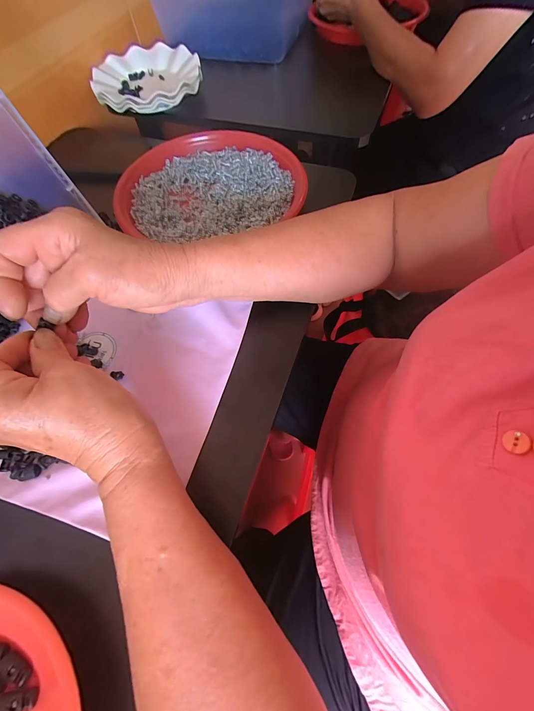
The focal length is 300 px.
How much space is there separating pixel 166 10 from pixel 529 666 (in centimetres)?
94.9

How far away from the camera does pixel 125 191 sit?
1.156 ft

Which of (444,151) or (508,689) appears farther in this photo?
(444,151)

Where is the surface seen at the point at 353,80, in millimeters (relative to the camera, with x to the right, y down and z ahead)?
(173, -555, 600)

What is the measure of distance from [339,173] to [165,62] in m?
0.438

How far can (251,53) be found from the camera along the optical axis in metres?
0.570

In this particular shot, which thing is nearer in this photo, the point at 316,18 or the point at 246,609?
the point at 246,609

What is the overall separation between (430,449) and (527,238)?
0.490ft

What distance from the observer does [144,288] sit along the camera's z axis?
212mm

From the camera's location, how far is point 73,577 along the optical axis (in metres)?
0.239

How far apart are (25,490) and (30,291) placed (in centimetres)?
15.9

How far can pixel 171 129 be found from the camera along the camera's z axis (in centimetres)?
57.9

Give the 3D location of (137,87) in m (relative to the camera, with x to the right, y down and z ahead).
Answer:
(-0.224, -0.466, 0.518)

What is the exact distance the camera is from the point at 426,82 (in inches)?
19.02

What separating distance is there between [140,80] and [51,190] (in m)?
0.378

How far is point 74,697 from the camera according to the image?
16.8 cm

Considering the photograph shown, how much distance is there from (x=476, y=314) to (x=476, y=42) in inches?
20.96

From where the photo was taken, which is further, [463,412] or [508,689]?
[463,412]

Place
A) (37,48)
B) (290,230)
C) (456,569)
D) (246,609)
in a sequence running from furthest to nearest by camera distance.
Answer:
(37,48) → (290,230) → (246,609) → (456,569)

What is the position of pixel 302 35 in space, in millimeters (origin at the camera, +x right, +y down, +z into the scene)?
(72, -655, 610)

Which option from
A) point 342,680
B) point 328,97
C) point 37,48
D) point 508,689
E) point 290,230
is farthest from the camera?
point 328,97

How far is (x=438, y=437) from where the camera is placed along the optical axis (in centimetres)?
19.0

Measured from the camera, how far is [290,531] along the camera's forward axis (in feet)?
1.408
